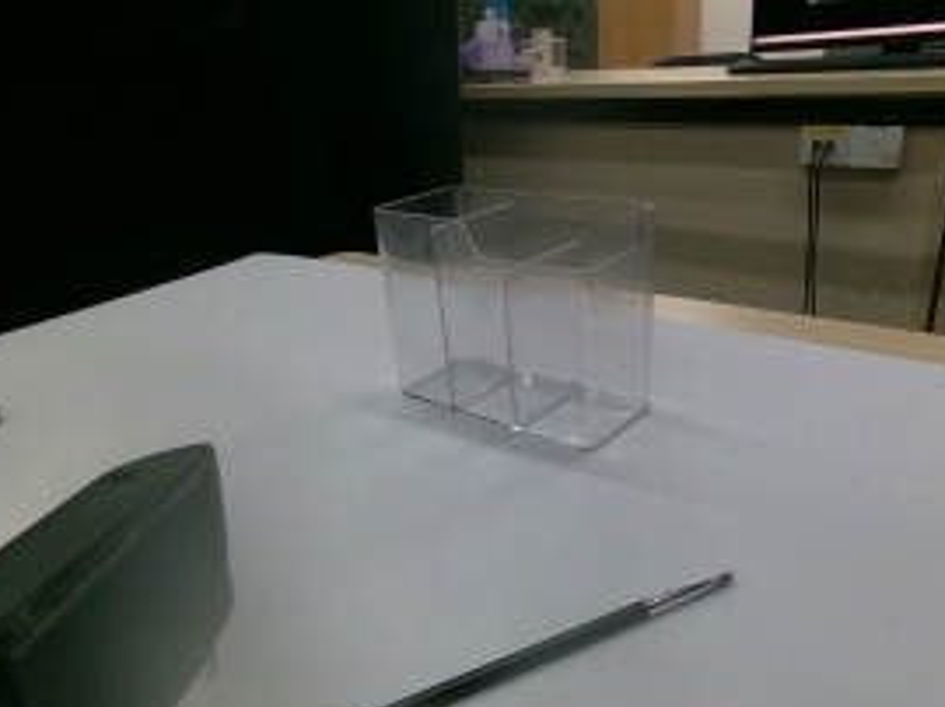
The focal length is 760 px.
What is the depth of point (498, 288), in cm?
33.4
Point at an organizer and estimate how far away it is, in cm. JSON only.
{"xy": [516, 267], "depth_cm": 32.4}
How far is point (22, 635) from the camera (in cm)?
5.5
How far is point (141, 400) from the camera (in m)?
0.429
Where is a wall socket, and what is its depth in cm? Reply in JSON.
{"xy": [866, 145], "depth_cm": 135.0}
